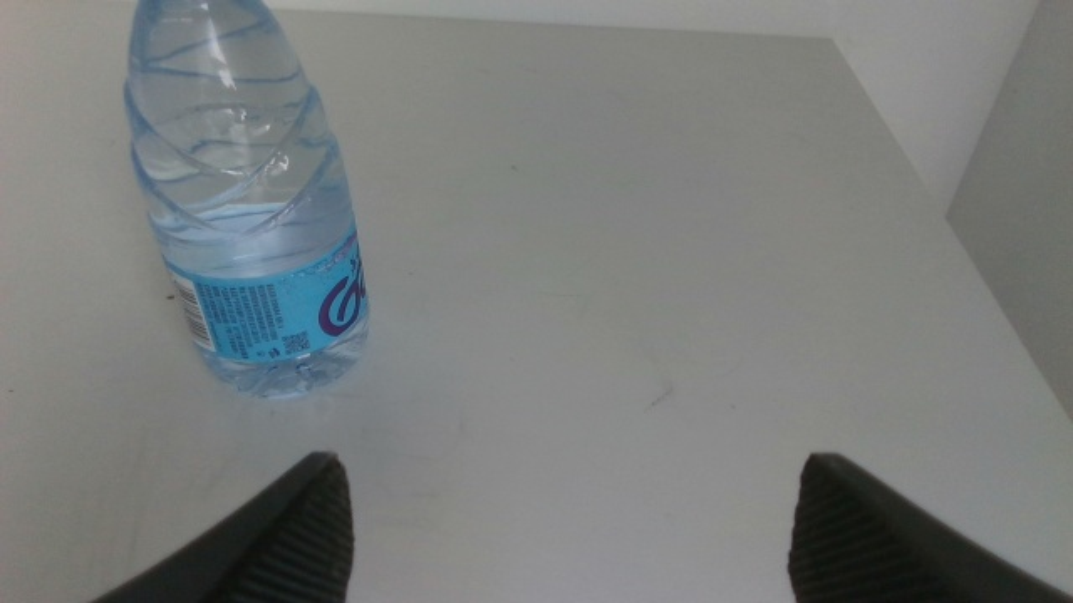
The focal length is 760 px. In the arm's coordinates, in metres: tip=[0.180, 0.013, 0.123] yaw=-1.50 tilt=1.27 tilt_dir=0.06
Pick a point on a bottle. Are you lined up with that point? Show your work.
Bottle: pixel (240, 175)
Going straight down, the gripper lands: below the image
Error right in the image ≈ -0.094 m
Error up in the image ≈ 0.125 m
Image right, in the arm's axes = (cos(yaw), sin(yaw)) = (cos(-1.50), sin(-1.50)) = (0.071, -0.997)
Image up, in the arm's axes = (-sin(yaw), cos(yaw)) = (0.997, 0.071)
Move = error right × image right + error up × image up = -0.094 × (0.071, -0.997) + 0.125 × (0.997, 0.071) = (0.118, 0.103) m
Target = tip + move = (0.180, 0.013) + (0.118, 0.103) = (0.298, 0.116) m
Length of the move = √(0.118² + 0.103²) = 0.157 m
Lined up (within 0.02 m)? 0.157 ≥ 0.02, so no
